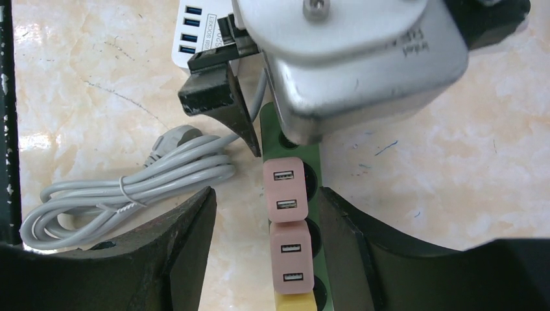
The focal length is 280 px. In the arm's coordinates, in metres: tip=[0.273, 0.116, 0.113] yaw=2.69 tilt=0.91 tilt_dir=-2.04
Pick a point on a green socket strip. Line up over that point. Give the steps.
Green socket strip: at (277, 148)
Spot straight below the gripper: (267, 192)
Gap right in the image ~ 0.009 m
Gap up in the image ~ 0.030 m
Image right, in the arm's axes = (cos(yaw), sin(yaw)) = (cos(2.69), sin(2.69)) = (-0.900, 0.436)
Image up, in the arm's axes = (-sin(yaw), cos(yaw)) = (-0.436, -0.900)
Move = gap right * image right + gap up * image up = 0.009 * (-0.900, 0.436) + 0.030 * (-0.436, -0.900) = (-0.021, -0.023) m
Target = tip + move = (0.273, 0.116) + (-0.021, -0.023) = (0.252, 0.093) m
Distance to move = sqrt((-0.021)**2 + (-0.023)**2) = 0.031 m
Lined up before moving (within 0.02 m)? 0.031 >= 0.02, so no
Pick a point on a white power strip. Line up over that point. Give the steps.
White power strip: at (197, 35)
Spot straight below the gripper: (267, 192)
Gap right in the image ~ -0.055 m
Gap up in the image ~ 0.119 m
Image right, in the arm's axes = (cos(yaw), sin(yaw)) = (cos(2.69), sin(2.69)) = (-0.900, 0.436)
Image up, in the arm's axes = (-sin(yaw), cos(yaw)) = (-0.436, -0.900)
Move = gap right * image right + gap up * image up = -0.055 * (-0.900, 0.436) + 0.119 * (-0.436, -0.900) = (-0.002, -0.131) m
Target = tip + move = (0.273, 0.116) + (-0.002, -0.131) = (0.271, -0.015) m
Distance to move = sqrt((-0.002)**2 + (-0.131)**2) = 0.131 m
Lined up before moving (within 0.02 m)? 0.131 >= 0.02, so no
